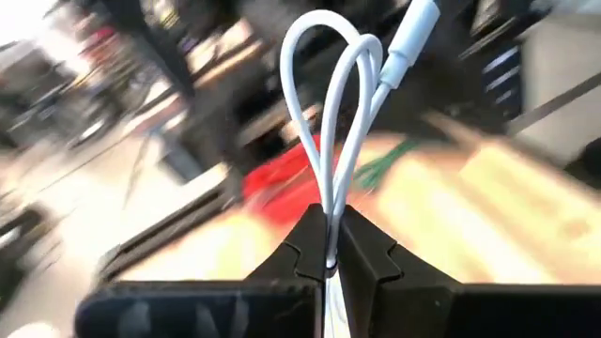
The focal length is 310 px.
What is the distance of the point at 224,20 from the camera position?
0.255 meters

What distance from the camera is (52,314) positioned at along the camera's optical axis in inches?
81.73

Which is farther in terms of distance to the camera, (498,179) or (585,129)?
(585,129)

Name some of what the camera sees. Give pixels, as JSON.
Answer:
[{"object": "white USB cable", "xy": [331, 122]}]

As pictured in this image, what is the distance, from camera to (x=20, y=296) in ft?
8.212

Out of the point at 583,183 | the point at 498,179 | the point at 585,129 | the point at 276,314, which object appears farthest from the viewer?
the point at 585,129

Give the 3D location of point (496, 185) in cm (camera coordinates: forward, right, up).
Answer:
(39.1, 25.1, -1.8)

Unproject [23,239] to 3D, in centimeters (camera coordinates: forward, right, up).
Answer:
(315.2, -292.7, -71.3)

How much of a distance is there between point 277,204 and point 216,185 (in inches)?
9.37

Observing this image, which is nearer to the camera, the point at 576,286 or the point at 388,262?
the point at 576,286

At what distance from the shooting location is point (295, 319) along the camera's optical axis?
0.117 ft

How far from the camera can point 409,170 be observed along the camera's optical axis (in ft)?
1.575

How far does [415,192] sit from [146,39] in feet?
1.490

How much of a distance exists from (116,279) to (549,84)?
2.298 m

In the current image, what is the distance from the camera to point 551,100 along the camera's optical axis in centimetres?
168.6

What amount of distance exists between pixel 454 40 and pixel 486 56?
1.791 feet

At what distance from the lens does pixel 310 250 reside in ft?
0.237

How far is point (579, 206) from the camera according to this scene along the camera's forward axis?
0.326m
